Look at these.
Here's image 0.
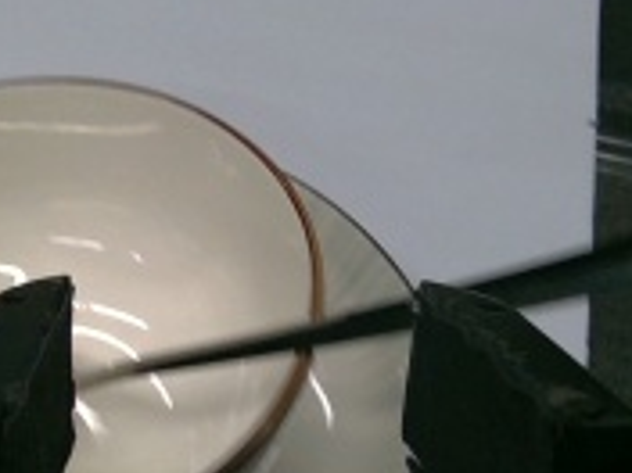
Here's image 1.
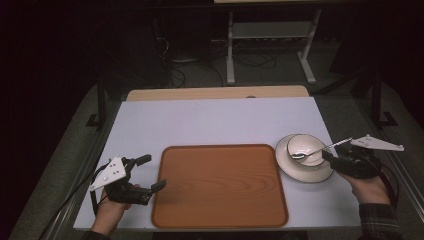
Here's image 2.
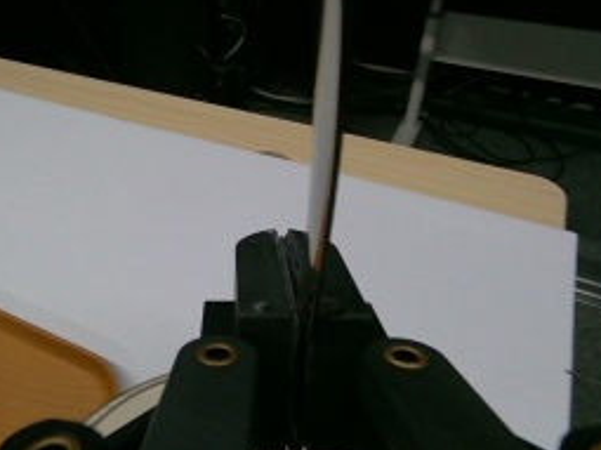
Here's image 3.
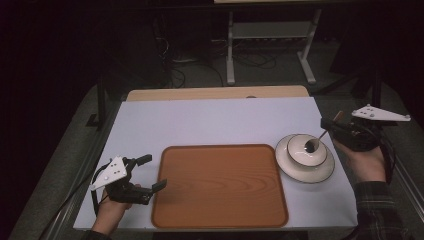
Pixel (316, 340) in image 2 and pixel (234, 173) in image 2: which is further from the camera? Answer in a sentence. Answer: Of pixel (316, 340) in image 2 and pixel (234, 173) in image 2, the camera is farther from pixel (234, 173) in image 2.
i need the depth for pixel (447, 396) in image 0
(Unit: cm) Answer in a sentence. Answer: Looking through the camera, pixel (447, 396) in image 0 is about 9.1 centimeters away.
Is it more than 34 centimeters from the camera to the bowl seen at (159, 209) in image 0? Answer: No.
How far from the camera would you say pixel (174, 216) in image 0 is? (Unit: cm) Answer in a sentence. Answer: The depth of pixel (174, 216) in image 0 is 17.9 centimeters.
